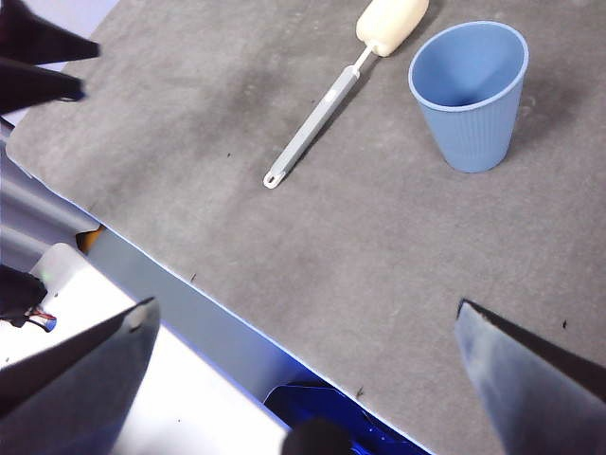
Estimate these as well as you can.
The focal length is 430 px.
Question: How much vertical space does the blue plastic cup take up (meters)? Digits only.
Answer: 0.109

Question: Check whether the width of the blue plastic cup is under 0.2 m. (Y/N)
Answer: Y

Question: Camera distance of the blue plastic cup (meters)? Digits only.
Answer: 0.359

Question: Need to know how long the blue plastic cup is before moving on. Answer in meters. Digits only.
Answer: 0.111

